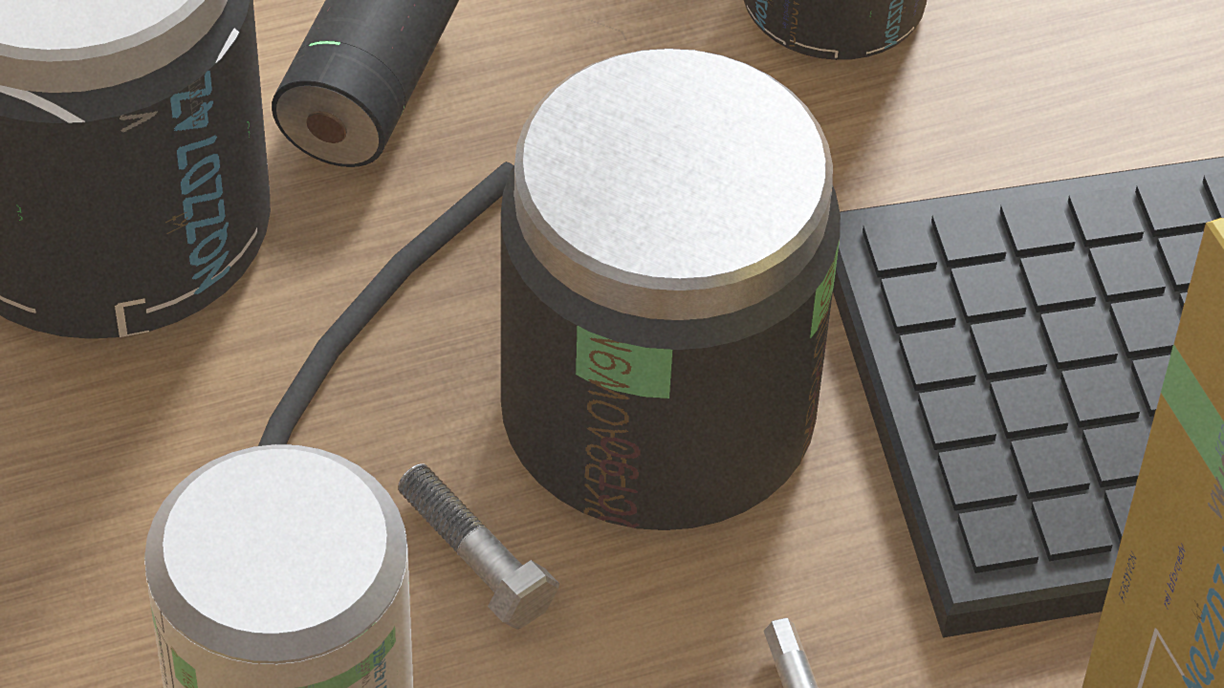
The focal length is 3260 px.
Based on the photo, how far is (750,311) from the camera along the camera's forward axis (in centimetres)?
76.1

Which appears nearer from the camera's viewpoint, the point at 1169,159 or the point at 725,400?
the point at 725,400

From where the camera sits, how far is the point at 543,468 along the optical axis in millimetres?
818

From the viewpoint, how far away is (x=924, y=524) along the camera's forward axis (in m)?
0.81

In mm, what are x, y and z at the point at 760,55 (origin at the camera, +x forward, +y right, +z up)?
(925, 42, 82)

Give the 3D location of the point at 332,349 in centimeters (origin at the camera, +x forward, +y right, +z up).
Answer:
(84.9, -7.3, -0.1)

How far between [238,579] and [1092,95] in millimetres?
359

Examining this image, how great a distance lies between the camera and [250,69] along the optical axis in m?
0.82

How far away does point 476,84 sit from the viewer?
91.5 centimetres

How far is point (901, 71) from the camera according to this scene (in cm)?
92.3

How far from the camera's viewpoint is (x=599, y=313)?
76.0 centimetres

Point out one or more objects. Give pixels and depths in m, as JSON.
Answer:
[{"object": "bolt", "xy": [481, 549], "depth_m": 0.804}, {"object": "jar", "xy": [666, 288], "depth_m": 0.746}]

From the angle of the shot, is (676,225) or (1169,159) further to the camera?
(1169,159)

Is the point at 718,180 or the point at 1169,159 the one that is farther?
the point at 1169,159

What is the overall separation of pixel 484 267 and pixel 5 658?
170mm

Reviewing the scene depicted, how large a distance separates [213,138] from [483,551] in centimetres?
12.3

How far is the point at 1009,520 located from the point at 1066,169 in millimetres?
134

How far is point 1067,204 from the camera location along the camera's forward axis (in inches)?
34.48
